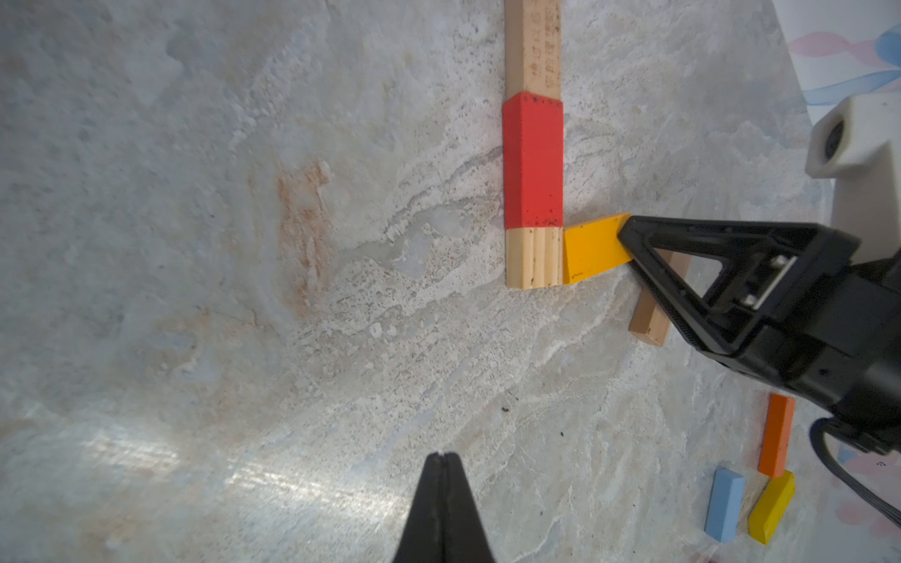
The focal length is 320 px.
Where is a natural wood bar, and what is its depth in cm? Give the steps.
Pixel: (533, 42)
Edges: (505, 49), (561, 49)
Apparent size = 561 - 505 = 56 px
True size ~ 2.8 cm
Depth = focal length * true size / apparent size = 320 * 2.8 / 56 = 16.0 cm
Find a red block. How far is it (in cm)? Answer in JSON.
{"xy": [533, 161], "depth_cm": 15.7}
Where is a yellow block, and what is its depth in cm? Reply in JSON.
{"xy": [591, 249], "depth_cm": 18.3}
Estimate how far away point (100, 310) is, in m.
0.099
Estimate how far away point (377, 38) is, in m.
0.132
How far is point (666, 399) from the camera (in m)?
0.266
